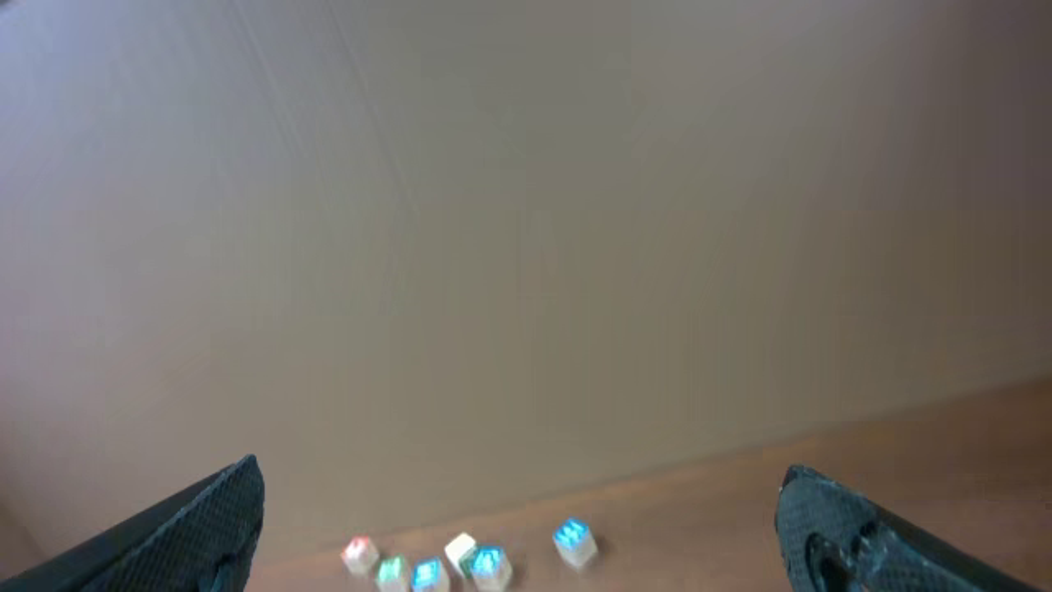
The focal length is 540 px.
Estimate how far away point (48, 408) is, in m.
0.73
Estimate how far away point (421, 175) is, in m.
0.55
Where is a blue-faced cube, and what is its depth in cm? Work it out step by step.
Position in the image: (576, 541)
Opposite edges: (560, 527), (590, 558)
Size in pixels = √((590 - 560)² + (558 - 527)²) = 43 px
True size ≈ 4.2 cm
Depth = focal length × true size / size in pixels = 540 × 4.2 / 43 = 52.7 cm
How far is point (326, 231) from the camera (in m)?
0.59
